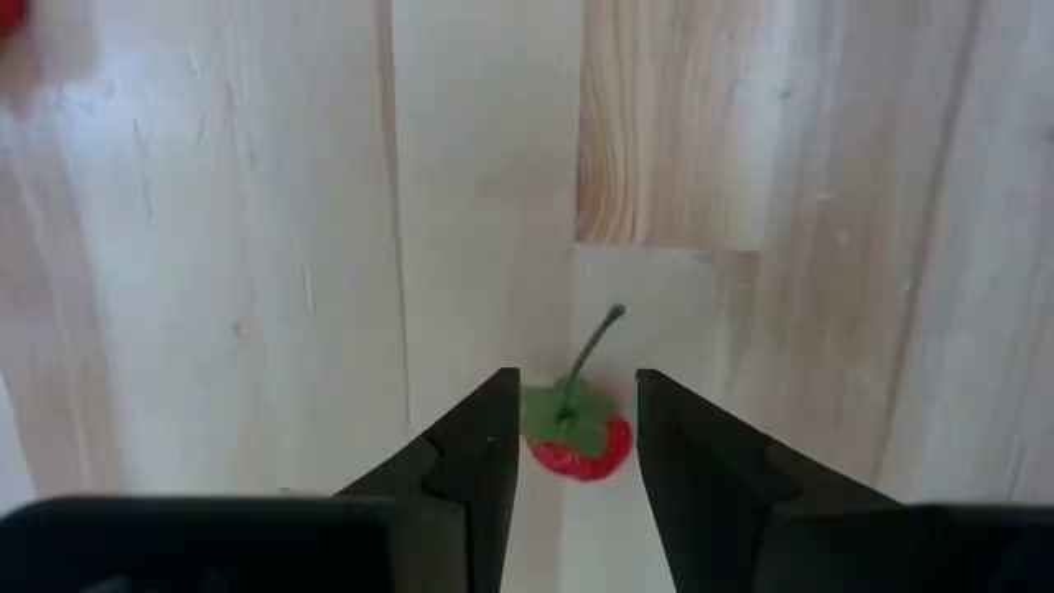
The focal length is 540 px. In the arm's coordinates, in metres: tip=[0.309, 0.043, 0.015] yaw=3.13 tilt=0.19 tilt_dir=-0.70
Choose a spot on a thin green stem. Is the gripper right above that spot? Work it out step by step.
Thin green stem: pixel (616, 312)
Where the gripper would land: (586, 346)
Gap right in the image ≈ 0.008 m
Gap up in the image ≈ 0.009 m
Image right, in the arm's axes = (cos(yaw), sin(yaw)) = (cos(3.13), sin(3.13)) = (-1.000, 0.012)
Image up, in the arm's axes = (-sin(yaw), cos(yaw)) = (-0.012, -1.000)
Move = gap right * image right + gap up * image up = 0.008 * (-1.000, 0.012) + 0.009 * (-0.012, -1.000) = (-0.008, -0.009) m
Target = tip + move = (0.309, 0.043) + (-0.008, -0.009) = (0.301, 0.034) m
Distance to move = sqrt((-0.008)^2 + (-0.009)^2) = 0.012 m
Lined up (within 0.02 m)? 0.012 < 0.02, so yes
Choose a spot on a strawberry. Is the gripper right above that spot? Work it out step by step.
Strawberry: pixel (577, 430)
Where the gripper would land: (586, 346)
Gap right in the image ≈ -0.002 m
Gap up in the image ≈ -0.022 m
Image right, in the arm's axes = (cos(yaw), sin(yaw)) = (cos(3.13), sin(3.13)) = (-1.000, 0.012)
Image up, in the arm's axes = (-sin(yaw), cos(yaw)) = (-0.012, -1.000)
Move = gap right * image right + gap up * image up = -0.002 * (-1.000, 0.012) + (-0.022) * (-0.012, -1.000) = (0.002, 0.022) m
Target = tip + move = (0.309, 0.043) + (0.002, 0.022) = (0.311, 0.065) m
Distance to move = sqrt(0.002^2 + 0.022^2) = 0.022 m
Lined up (within 0.02 m)? 0.022 >= 0.02, so no
